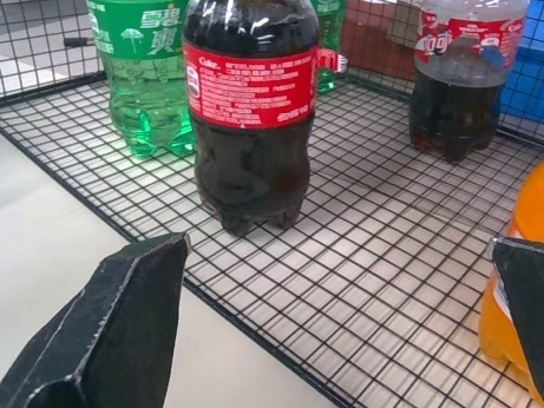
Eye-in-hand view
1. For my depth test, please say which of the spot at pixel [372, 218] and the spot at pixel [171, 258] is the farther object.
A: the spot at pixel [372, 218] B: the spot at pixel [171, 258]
A
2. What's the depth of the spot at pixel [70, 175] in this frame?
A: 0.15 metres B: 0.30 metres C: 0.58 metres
B
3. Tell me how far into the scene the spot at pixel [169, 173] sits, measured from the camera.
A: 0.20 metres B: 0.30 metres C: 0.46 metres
B
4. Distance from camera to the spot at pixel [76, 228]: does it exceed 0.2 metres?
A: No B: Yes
B
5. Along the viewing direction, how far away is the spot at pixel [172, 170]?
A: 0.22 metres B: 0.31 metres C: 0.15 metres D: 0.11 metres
B
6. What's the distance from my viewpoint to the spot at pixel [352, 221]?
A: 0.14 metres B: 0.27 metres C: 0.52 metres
B
